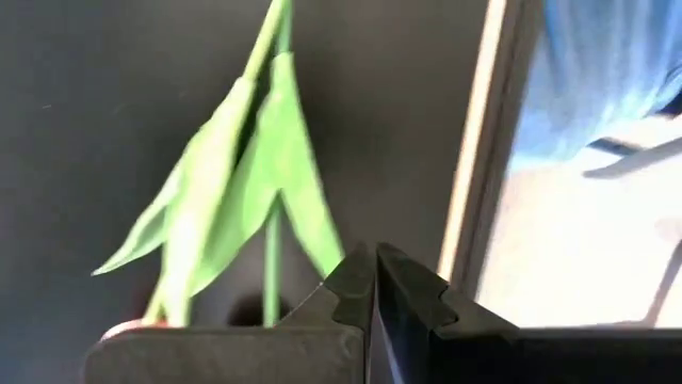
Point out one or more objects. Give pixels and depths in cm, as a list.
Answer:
- leaves (245,192): 14.3 cm

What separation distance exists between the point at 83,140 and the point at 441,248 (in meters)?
0.163

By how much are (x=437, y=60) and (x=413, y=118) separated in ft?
0.086

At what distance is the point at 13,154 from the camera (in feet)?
0.404

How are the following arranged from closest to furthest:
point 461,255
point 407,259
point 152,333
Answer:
point 152,333 → point 407,259 → point 461,255

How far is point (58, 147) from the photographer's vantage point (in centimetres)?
12.6

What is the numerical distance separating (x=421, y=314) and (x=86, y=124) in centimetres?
13.4

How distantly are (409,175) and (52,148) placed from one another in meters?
0.142

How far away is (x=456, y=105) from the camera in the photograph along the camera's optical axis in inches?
6.10

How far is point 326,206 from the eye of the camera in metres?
0.156

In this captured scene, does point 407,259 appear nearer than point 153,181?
Yes

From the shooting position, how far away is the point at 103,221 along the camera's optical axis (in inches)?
5.38

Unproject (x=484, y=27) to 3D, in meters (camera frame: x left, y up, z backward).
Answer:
(-0.060, 0.072, -0.146)

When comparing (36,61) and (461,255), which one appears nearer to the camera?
(36,61)

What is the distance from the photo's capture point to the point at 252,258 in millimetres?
157

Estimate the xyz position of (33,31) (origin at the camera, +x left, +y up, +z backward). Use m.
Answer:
(0.103, 0.054, -0.113)

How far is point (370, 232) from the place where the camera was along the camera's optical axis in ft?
0.548

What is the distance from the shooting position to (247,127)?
0.134 meters
